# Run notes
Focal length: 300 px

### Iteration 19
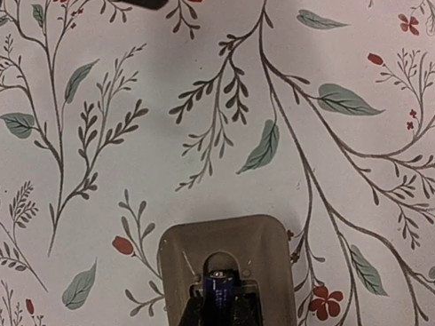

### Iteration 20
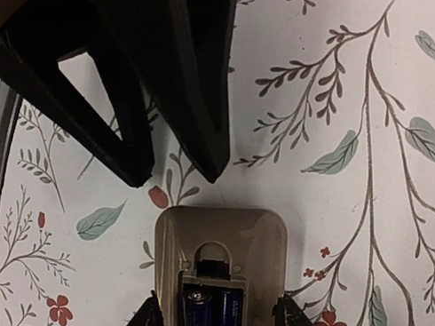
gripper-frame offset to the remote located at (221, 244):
0 cm to the right, 2 cm up and 1 cm forward.
